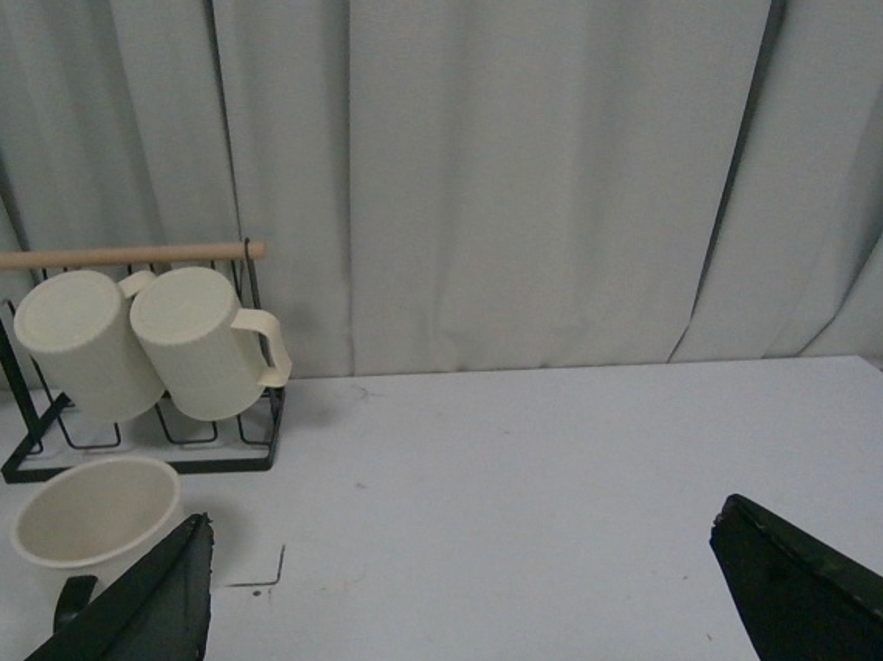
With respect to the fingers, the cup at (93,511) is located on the left.
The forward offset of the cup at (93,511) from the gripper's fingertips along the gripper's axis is 22.7 centimetres.
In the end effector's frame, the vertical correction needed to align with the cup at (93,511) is 20.6 centimetres down.
